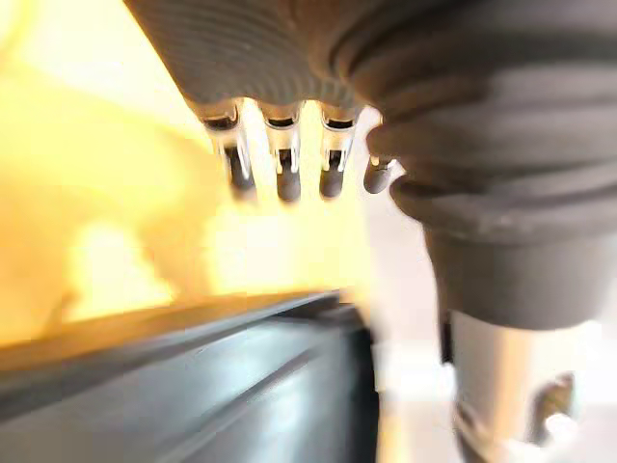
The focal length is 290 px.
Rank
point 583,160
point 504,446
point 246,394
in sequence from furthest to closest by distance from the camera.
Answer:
point 246,394 → point 504,446 → point 583,160

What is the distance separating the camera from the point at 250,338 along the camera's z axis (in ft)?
0.499

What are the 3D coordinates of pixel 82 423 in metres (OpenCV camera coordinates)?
(-0.074, 0.058, 0.091)

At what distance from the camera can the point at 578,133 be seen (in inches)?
1.74

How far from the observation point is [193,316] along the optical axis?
5.24 inches

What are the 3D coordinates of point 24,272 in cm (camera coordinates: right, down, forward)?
(-8.9, 0.9, 8.7)

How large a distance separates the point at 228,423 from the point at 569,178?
150 millimetres

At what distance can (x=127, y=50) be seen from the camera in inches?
5.32

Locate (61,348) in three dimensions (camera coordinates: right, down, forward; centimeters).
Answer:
(-8.1, 3.4, 9.1)

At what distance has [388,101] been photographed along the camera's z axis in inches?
2.37

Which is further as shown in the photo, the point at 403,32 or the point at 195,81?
the point at 195,81

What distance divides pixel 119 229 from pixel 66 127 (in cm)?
4.0

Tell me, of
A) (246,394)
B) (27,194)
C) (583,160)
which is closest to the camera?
(583,160)

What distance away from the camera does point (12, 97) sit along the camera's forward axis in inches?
3.69

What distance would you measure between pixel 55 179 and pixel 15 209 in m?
0.017

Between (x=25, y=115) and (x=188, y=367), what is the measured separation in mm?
109

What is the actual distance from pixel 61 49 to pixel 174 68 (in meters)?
0.072

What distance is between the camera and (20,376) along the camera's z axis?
0.078 m

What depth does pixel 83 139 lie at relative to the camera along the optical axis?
111 mm

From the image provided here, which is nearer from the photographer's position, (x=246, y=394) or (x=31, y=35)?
(x=31, y=35)

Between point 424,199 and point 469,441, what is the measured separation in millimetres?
62

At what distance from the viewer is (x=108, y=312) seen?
4.27 inches
